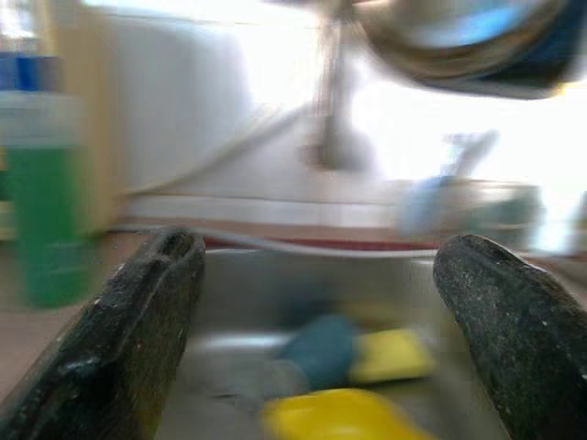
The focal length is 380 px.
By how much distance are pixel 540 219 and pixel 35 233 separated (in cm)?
57.7

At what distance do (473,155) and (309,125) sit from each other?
0.837ft

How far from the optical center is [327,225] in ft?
1.864

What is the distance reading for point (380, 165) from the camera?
549mm

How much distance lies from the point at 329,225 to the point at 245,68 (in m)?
0.253

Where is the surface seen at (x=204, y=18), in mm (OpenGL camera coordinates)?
(-118, 257, -476)

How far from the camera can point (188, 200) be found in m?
0.534

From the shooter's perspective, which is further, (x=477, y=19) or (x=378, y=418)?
(x=477, y=19)

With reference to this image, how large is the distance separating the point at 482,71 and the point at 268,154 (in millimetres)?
301

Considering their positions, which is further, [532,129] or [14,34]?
[532,129]

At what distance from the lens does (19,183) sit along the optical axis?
27.1cm

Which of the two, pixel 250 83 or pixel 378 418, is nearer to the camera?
pixel 378 418

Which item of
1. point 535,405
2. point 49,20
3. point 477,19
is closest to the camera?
point 535,405

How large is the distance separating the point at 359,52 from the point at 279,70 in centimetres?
11.0

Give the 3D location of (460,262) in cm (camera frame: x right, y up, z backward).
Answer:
(3.9, -1.1, -8.8)

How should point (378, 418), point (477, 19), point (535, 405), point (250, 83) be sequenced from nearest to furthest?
1. point (535, 405)
2. point (378, 418)
3. point (477, 19)
4. point (250, 83)

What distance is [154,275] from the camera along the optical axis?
7.2cm

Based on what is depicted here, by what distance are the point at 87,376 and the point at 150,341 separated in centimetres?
1.5

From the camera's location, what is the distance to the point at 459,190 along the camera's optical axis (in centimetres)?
48.6

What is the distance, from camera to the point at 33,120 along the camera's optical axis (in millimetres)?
257

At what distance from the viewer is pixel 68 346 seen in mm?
57

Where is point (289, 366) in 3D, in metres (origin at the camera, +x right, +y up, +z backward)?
(-0.008, -0.164, -0.407)

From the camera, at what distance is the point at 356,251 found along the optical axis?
49.0 cm
